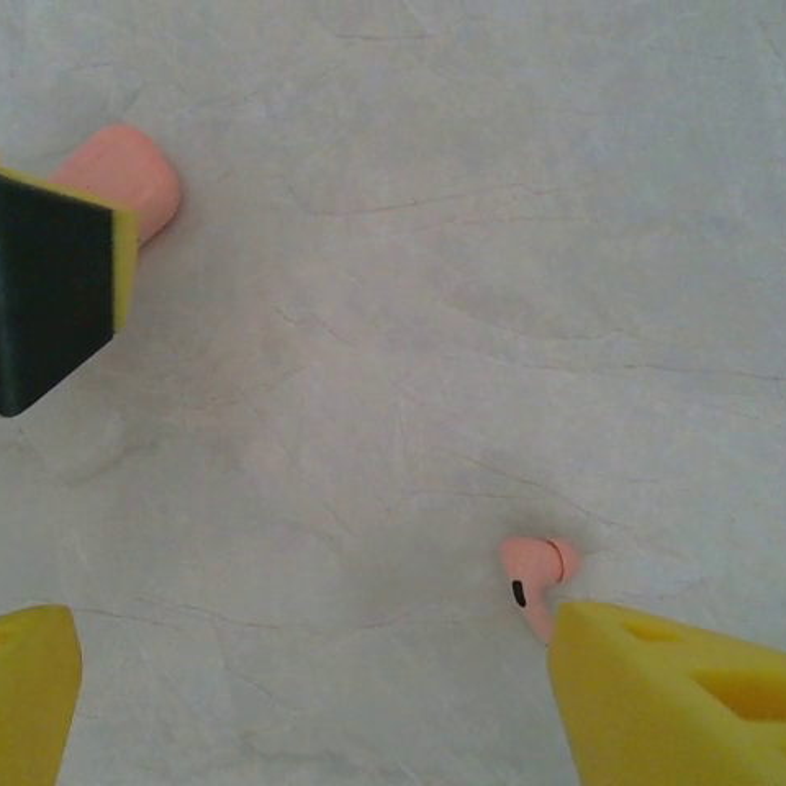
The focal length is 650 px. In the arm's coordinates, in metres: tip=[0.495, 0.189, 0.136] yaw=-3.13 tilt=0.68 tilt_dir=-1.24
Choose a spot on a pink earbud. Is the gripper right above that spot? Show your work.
Pink earbud: at (534, 575)
Where the gripper would land: (404, 569)
Offset right in the image ≈ 0.039 m
Offset up in the image ≈ 0.000 m
Image right, in the arm's axes = (cos(yaw), sin(yaw)) = (cos(-3.13), sin(-3.13)) = (-1.000, -0.012)
Image up, in the arm's axes = (-sin(yaw), cos(yaw)) = (0.012, -1.000)
Move = offset right × image right + offset up × image up = 0.039 × (-1.000, -0.012) + 0.000 × (0.012, -1.000) = (-0.039, 0.000) m
Goal = tip + move = (0.495, 0.189) + (-0.039, 0.000) = (0.456, 0.189) m
Length of the move = √((-0.039)² + 0.000²) = 0.039 m
Lined up (within 0.02 m)? 0.039 ≥ 0.02, so no
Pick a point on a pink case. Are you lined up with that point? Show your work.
Pink case: at (120, 174)
Where the gripper would land: (404, 569)
Offset right in the image ≈ -0.093 m
Offset up in the image ≈ 0.140 m
Image right, in the arm's axes = (cos(yaw), sin(yaw)) = (cos(-3.13), sin(-3.13)) = (-1.000, -0.012)
Image up, in the arm's axes = (-sin(yaw), cos(yaw)) = (0.012, -1.000)
Move = offset right × image right + offset up × image up = -0.093 × (-1.000, -0.012) + 0.140 × (0.012, -1.000) = (0.095, -0.139) m
Goal = tip + move = (0.495, 0.189) + (0.095, -0.139) = (0.590, 0.050) m
Length of the move = √(0.095² + (-0.139)²) = 0.168 m
Lined up (within 0.02 m)? 0.168 ≥ 0.02, so no
